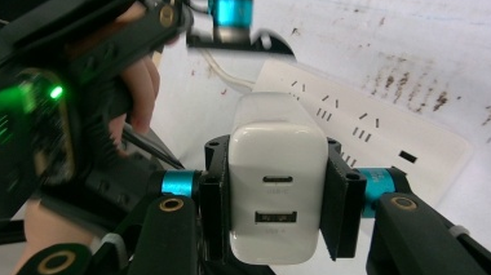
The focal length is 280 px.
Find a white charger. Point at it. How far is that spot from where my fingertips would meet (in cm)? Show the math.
Where the fingertips would meet: at (263, 159), depth: about 11.2 cm
White charger: at (278, 140), depth: about 8.4 cm
Forward = object depth - fingertip depth = 8.4 - 11.2 = -2.8 cm
Right of the fingertips: about 0.2 cm
Down from the fingertips: about -0.7 cm
Straight-line distance = sqrt(forward^2 + right^2 + down^2) = sqrt((-2.8)^2 + 0.2^2 + (-0.7)^2) = 2.9 cm
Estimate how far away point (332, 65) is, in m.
0.299
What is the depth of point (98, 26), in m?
0.114
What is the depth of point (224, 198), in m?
0.083
